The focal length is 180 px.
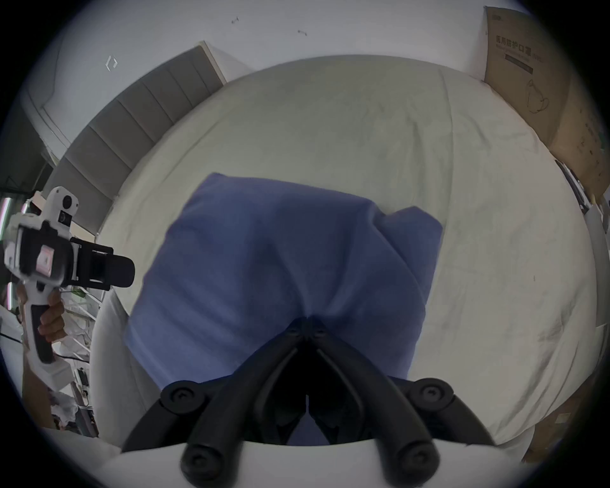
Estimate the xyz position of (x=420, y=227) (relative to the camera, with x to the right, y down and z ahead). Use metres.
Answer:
(0.092, -0.013, 0.125)

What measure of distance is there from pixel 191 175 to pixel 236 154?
0.310 ft

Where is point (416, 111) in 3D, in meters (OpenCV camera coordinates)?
(0.180, -0.214, 0.202)

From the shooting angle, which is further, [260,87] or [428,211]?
[260,87]

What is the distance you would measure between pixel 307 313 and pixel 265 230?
0.262 ft

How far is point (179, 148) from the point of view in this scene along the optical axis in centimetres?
35.8

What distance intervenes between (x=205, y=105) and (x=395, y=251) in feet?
2.854

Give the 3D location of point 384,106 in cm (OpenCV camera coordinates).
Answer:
(13.1, -22.6, 22.1)

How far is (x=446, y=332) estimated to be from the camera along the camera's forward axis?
94 millimetres

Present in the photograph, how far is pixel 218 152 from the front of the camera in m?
0.267

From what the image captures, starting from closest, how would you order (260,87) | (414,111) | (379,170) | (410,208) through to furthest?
(410,208)
(379,170)
(414,111)
(260,87)

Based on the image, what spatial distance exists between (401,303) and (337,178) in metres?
0.130

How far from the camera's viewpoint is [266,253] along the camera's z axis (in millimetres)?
151

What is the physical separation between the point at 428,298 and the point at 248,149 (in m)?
0.286

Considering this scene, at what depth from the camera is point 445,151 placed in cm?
15.8

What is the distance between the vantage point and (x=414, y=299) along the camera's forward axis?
0.109 m

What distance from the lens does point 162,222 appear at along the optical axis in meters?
0.226

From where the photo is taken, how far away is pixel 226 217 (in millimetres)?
172

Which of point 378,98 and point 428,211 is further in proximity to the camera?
point 378,98

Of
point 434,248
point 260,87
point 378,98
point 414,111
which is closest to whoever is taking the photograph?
point 434,248

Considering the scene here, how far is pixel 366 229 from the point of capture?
0.447ft

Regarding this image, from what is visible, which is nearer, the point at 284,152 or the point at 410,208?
the point at 410,208
